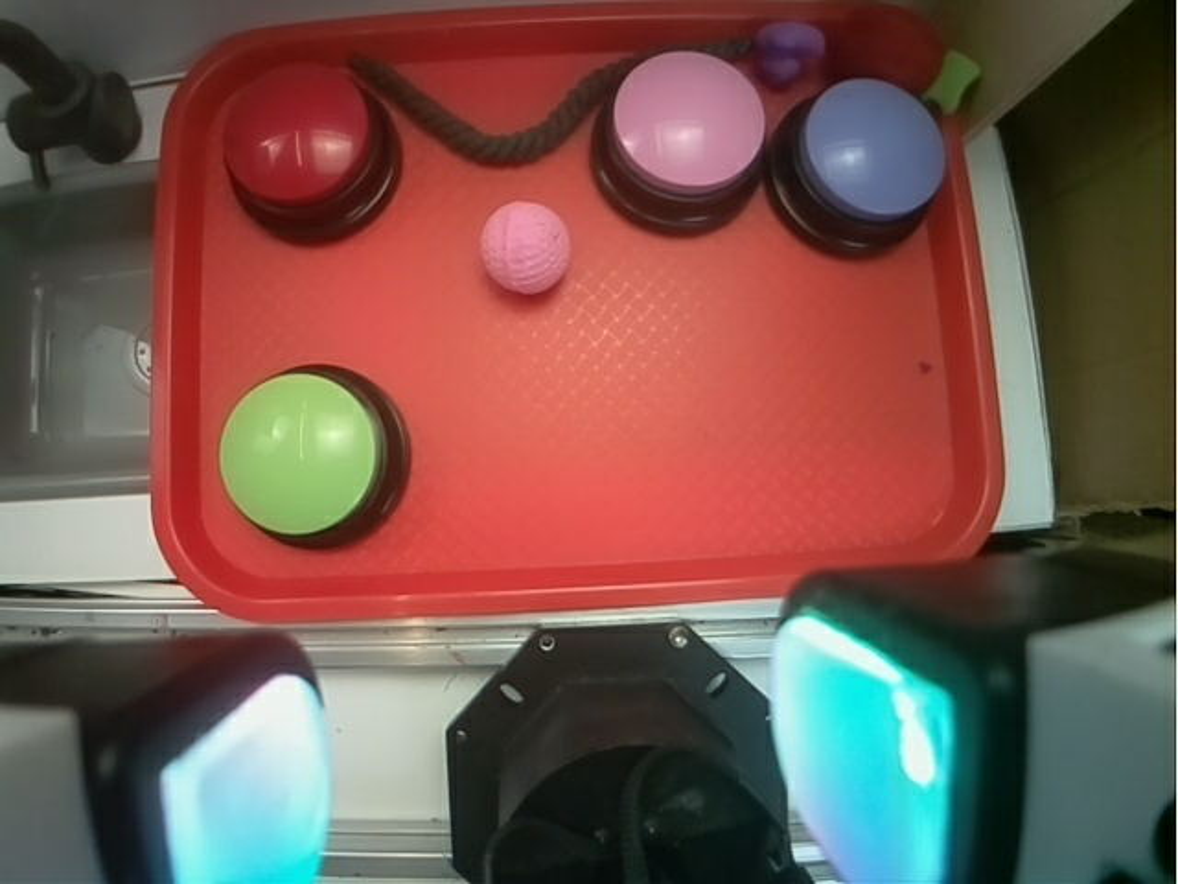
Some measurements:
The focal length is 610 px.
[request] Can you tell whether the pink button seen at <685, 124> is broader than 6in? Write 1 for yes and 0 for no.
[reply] 0
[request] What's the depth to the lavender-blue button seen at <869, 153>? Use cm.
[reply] Approximately 26.8cm.
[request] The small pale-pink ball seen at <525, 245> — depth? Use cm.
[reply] Approximately 27.2cm.
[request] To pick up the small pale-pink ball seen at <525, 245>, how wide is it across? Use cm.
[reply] Around 4.1cm, I'd say.
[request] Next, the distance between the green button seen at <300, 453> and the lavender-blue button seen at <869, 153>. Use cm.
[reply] Straight line: 28.9cm.
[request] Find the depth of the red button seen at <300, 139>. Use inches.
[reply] 10.6in from the camera.
